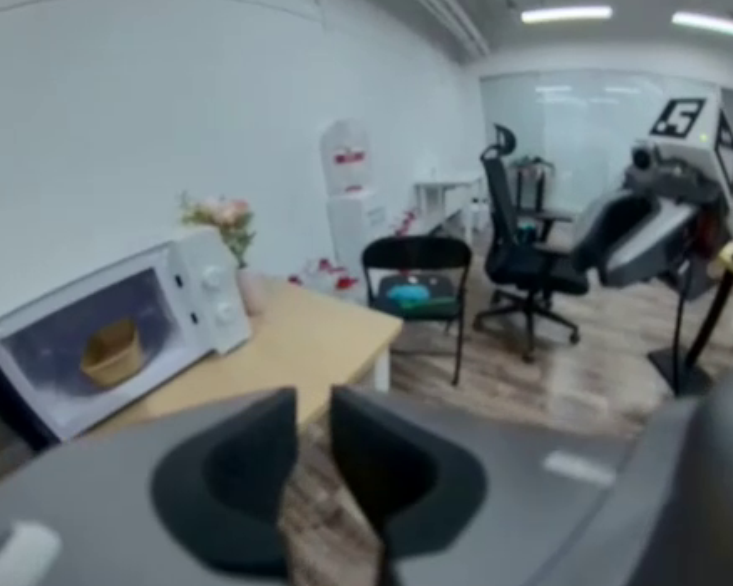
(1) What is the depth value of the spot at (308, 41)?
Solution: about 45.8 inches
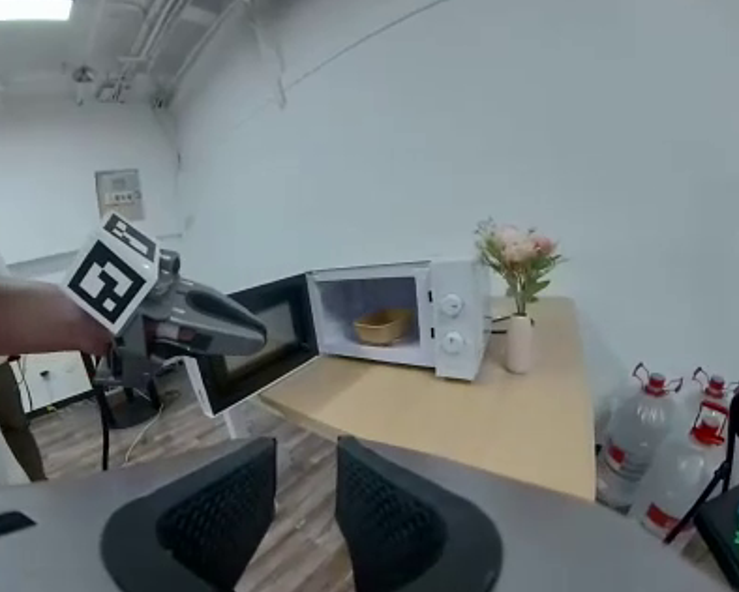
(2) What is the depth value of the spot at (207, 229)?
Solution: about 90.1 inches
